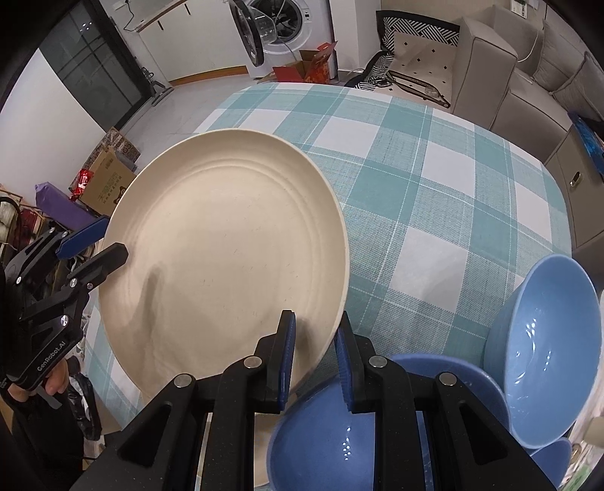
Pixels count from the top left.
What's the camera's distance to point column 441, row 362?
Around 114 millimeters.
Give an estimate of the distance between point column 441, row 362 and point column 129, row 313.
It comes to 232 millimeters.
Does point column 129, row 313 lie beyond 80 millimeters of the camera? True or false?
True.
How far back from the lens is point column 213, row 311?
It's about 146 millimeters away.
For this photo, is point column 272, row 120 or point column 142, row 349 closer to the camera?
Point column 142, row 349 is nearer the lens.
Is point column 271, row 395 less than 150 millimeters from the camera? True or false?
True.
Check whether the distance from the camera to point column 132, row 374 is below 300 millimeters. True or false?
True.
